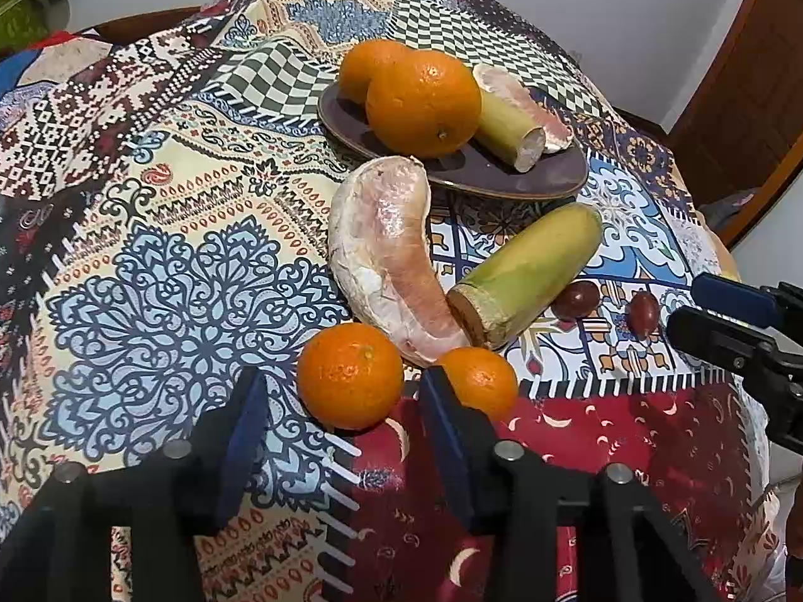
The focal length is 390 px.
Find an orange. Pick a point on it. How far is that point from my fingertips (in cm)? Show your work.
Where the fingertips would meet: at (344, 378), depth ≈ 13.1 cm
Orange: at (349, 376), depth ≈ 11.9 cm
Ahead = object depth - fingertip depth = 11.9 - 13.1 = -1.2 cm
Right of the fingertips ≈ 0.1 cm
Down from the fingertips ≈ -0.4 cm
Straight-line distance = √(ahead² + right² + down²) = √((-1.2)² + 0.1² + (-0.4)²) = 1.3 cm
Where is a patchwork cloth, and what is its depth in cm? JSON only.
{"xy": [143, 245], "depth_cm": 15.7}
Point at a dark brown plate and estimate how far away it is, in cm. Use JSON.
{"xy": [471, 168], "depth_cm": 22.8}
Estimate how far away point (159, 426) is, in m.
0.117
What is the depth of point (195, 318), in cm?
14.7
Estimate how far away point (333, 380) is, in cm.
11.9
